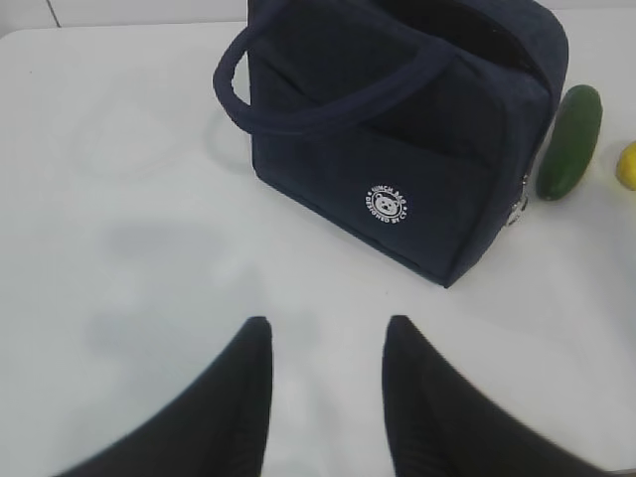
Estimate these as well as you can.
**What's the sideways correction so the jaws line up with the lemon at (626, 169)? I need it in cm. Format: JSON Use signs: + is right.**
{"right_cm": 27.4}

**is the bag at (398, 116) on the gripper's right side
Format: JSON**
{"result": true}

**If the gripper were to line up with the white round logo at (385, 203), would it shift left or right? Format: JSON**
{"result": "right"}

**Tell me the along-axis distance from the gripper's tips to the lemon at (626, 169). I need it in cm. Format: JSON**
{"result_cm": 33.3}

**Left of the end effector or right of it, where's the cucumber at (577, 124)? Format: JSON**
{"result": "right"}

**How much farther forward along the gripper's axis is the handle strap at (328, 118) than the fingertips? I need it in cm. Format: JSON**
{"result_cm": 16.3}

